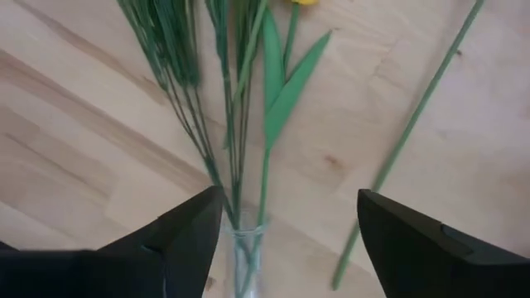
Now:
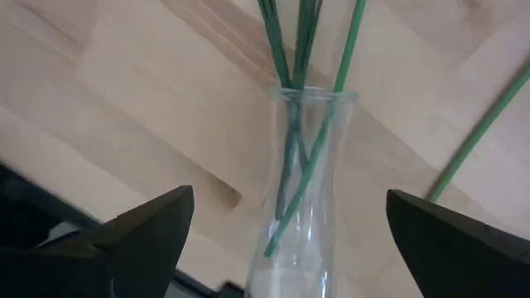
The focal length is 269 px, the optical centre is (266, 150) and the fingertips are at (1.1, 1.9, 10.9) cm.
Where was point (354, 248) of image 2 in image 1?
out of view
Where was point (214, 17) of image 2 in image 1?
[174, 169]
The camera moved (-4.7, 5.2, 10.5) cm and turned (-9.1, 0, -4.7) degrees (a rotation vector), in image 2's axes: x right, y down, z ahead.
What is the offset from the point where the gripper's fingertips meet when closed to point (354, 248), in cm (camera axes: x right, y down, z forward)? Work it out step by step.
Same point in image 1: out of view, so can't triangulate
Estimated depth ~ 20.2 cm
Right of the camera = (x - centre x) * depth / focal length = (354 - 266) * 20.2 / 269 = 6.6 cm
Down from the camera = (y - centre y) * depth / focal length = (248 - 150) * 20.2 / 269 = 7.4 cm
Offset = (right, down, depth) - fingertips = (6.6, 7.4, 20.2) - (1.1, 1.9, 10.9) = (5.5, 5.5, 9.3) cm
Between the fingers? no
